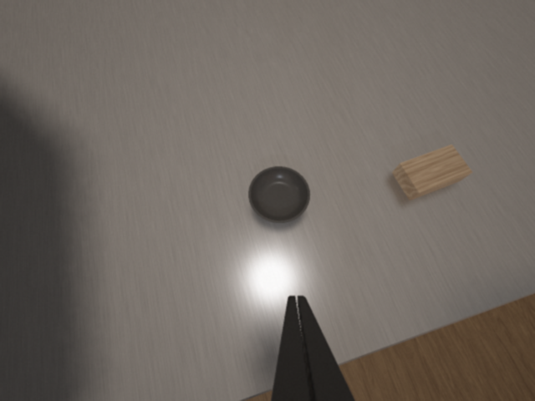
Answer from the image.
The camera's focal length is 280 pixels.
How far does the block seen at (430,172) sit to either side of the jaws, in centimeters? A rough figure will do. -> right by 19cm
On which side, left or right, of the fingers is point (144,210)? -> left
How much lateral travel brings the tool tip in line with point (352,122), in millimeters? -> right by 109mm
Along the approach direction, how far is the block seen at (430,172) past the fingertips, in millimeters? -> roughly 257mm
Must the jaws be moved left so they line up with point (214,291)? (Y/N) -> Y
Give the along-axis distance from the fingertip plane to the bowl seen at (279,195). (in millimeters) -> roughly 258mm
